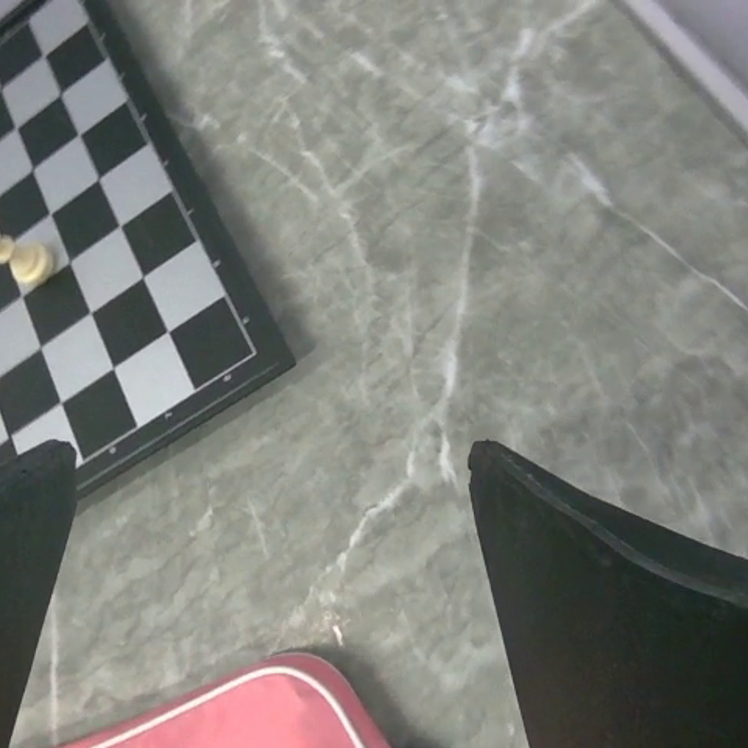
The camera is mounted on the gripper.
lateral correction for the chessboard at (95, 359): left
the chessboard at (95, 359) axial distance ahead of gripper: 0.152 meters
